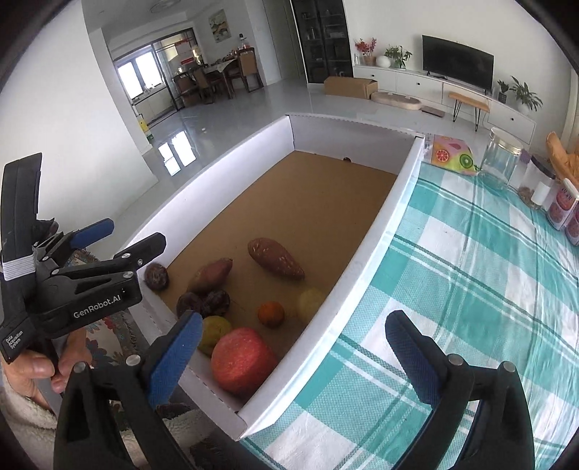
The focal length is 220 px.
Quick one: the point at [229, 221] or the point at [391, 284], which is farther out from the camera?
The point at [229, 221]

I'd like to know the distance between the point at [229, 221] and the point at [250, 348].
~262 mm

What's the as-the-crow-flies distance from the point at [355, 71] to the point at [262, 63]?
~1808 mm

